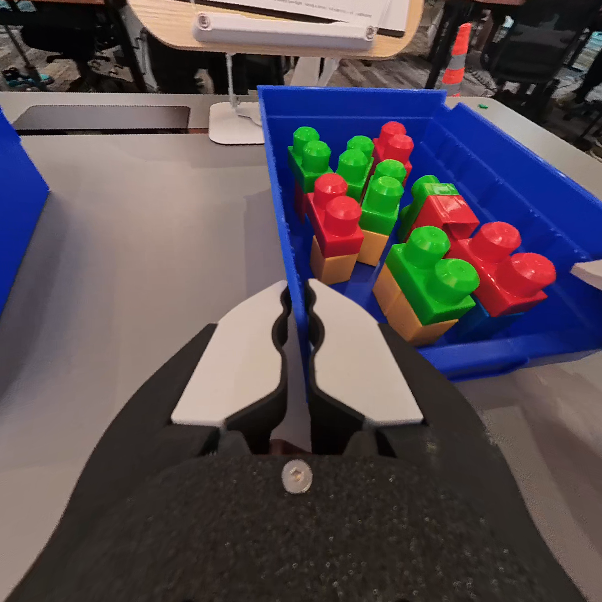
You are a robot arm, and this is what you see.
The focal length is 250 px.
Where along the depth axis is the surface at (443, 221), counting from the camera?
around 20.3 cm
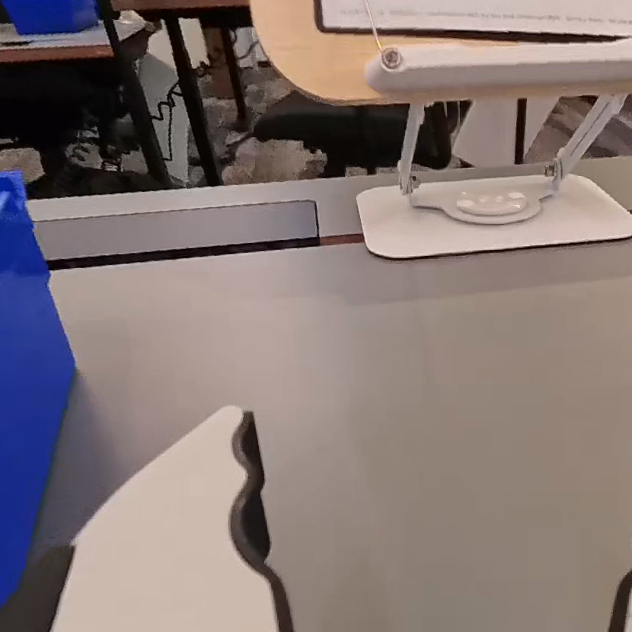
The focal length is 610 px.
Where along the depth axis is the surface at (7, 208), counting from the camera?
around 32.8 cm
